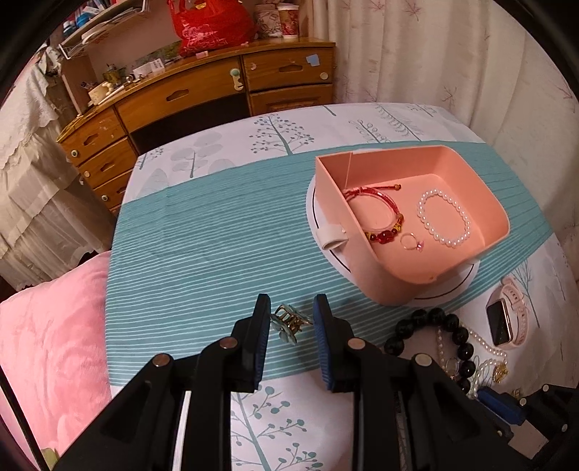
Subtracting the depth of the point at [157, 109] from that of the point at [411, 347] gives -18.0 in.
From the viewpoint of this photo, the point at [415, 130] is 11.3 in away.
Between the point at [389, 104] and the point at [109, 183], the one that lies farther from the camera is the point at [109, 183].
